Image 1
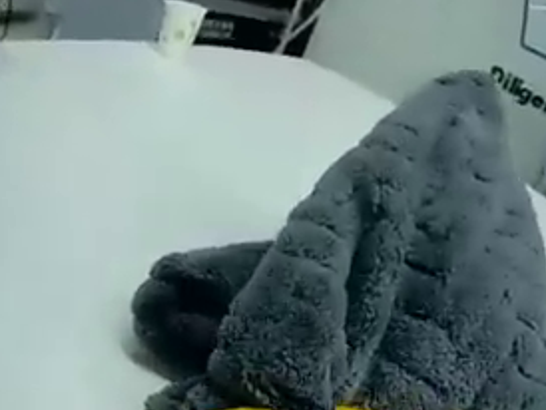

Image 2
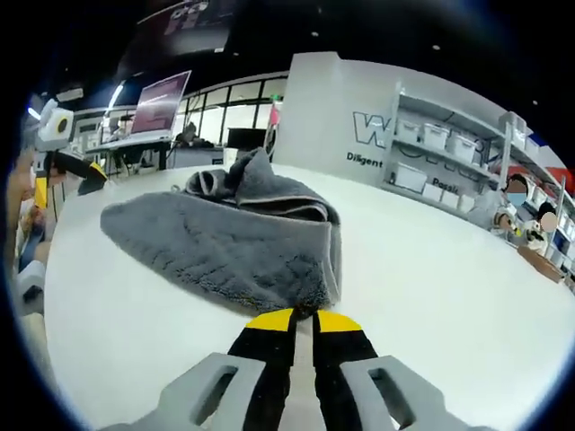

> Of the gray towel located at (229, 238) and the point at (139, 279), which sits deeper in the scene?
the gray towel located at (229, 238)
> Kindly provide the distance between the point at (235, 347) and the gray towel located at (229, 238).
13.9 centimeters
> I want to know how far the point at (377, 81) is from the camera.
196.6 centimeters
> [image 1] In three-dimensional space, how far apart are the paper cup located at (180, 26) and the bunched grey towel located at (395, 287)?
59.7 centimeters
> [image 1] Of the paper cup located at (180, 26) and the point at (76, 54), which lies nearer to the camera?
the point at (76, 54)
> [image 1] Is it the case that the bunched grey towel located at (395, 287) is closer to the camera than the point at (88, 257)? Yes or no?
yes
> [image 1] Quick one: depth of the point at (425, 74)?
228.8 centimeters
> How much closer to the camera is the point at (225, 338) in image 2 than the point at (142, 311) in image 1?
5.9 centimeters
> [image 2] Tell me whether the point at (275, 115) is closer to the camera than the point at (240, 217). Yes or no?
no
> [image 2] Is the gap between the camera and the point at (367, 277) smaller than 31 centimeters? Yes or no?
yes
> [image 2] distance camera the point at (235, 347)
6.2 centimeters
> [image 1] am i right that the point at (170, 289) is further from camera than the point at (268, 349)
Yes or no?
yes
